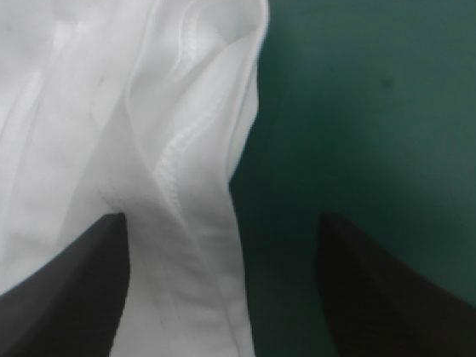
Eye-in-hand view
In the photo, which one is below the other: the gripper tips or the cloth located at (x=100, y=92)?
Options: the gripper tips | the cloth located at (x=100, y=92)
the gripper tips

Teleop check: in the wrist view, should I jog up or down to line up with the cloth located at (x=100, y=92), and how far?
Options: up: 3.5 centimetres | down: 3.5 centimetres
up: 3.5 centimetres

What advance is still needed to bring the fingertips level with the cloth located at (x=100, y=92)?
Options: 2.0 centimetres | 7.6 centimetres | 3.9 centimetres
3.9 centimetres

